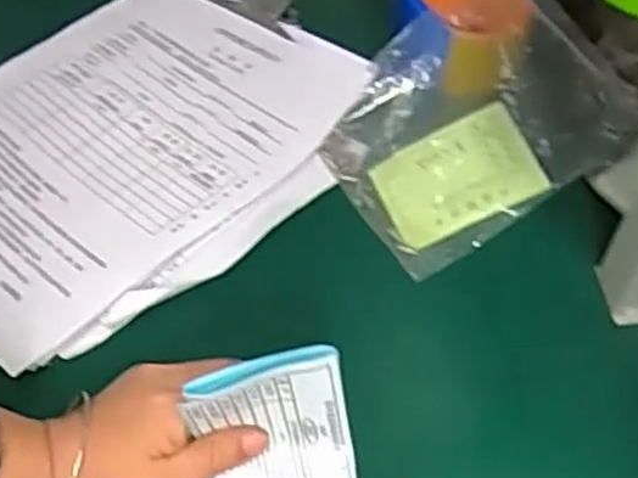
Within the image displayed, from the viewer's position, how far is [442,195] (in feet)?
1.691

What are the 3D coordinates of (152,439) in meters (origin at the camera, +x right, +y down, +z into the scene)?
(-0.075, 0.091, 0.365)

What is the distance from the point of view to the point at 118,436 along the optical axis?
367mm

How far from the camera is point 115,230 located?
0.497 metres

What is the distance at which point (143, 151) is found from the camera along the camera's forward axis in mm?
552

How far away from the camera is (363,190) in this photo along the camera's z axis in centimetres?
53.5

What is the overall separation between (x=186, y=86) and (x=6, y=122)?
127 millimetres

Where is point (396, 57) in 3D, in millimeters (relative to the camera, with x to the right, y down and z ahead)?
(53, -124, 565)

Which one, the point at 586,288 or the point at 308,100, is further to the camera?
the point at 308,100

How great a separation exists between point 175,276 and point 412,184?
16.0 cm

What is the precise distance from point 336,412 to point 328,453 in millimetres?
26

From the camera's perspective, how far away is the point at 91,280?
0.470 m

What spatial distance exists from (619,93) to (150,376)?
1.210 ft

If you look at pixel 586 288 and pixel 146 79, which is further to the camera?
pixel 146 79

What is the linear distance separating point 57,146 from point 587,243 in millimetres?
350

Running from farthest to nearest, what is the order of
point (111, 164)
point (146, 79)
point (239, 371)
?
point (146, 79)
point (111, 164)
point (239, 371)

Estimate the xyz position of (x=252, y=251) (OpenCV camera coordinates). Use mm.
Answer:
(-41, 8, 503)

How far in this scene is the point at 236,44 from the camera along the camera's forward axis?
2.015ft

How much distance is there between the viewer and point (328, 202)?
0.535 m

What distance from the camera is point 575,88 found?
538 mm

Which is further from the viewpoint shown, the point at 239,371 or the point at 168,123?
the point at 168,123

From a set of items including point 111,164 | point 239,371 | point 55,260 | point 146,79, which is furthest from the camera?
point 146,79

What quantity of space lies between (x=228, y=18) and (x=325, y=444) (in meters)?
0.369
